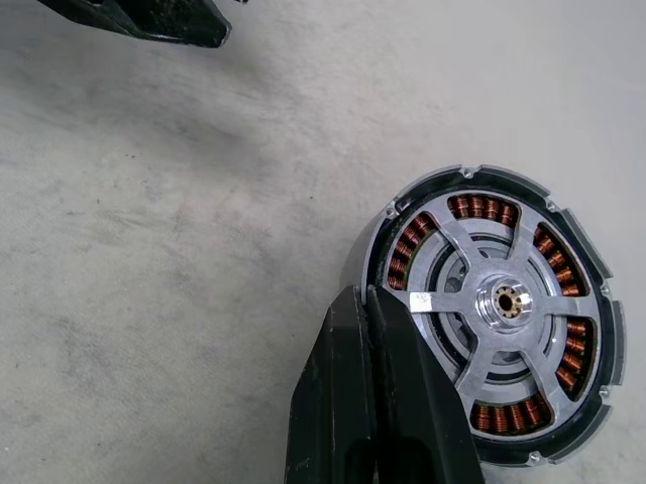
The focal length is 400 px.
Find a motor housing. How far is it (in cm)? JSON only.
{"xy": [375, 258], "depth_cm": 10.6}
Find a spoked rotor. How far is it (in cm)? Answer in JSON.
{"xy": [506, 304], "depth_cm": 10.3}
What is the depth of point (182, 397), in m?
0.10
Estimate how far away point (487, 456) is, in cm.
9.4
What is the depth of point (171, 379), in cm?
10.6
